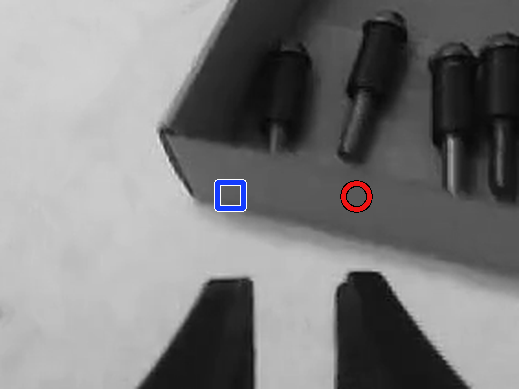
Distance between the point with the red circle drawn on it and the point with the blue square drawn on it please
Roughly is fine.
About 58 mm.

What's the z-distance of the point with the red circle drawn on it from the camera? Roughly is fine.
It's roughly 321 mm from the lens.

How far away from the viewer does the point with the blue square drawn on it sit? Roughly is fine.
About 356 mm.

